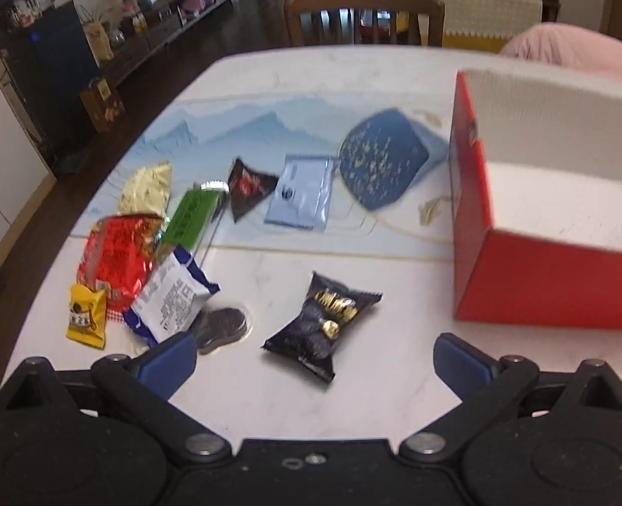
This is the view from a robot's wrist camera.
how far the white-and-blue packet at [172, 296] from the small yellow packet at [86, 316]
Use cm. approx 9.4 centimeters
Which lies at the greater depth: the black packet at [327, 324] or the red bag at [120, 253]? Probably the red bag.
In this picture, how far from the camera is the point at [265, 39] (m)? 2.711 meters from the camera.
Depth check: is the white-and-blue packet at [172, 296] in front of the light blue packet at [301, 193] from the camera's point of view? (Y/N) Y
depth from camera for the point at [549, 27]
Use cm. 62.9 centimeters.
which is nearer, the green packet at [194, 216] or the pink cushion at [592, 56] Should be the green packet.
